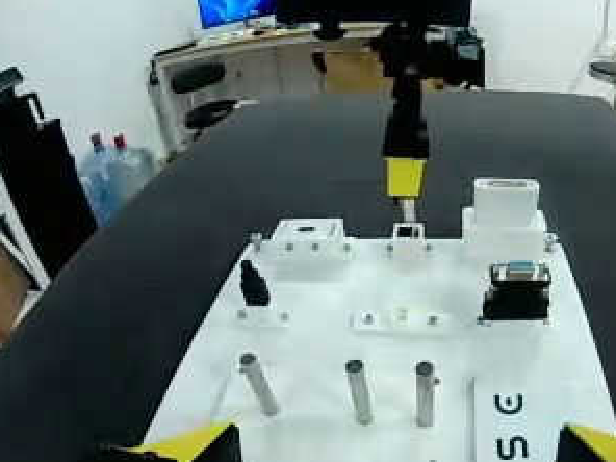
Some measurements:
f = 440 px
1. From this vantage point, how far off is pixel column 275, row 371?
9.6 inches
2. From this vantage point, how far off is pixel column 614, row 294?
9.7 inches
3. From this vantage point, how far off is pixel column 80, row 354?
11.8 inches
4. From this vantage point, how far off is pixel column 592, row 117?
22.5 inches
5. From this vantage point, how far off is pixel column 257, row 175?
20.5 inches
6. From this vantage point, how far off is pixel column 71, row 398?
10.3 inches
